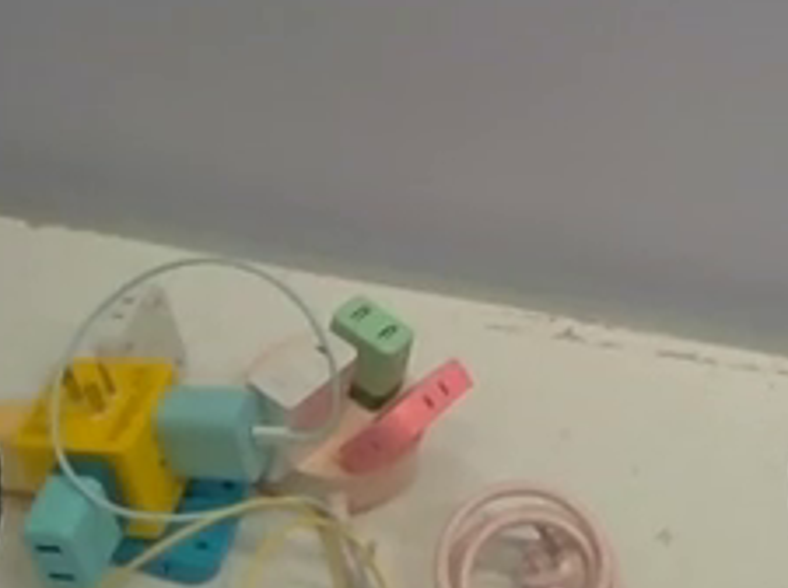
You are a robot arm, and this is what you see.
> Looking at this photo, which side of the teal plug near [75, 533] holds the blue block near [208, 421], left or right?
A: left B: right
B
> If something were placed exactly halfway between the teal plug and the blue block near [208, 421], would it appear to the right of the teal plug?
A: no B: yes
B
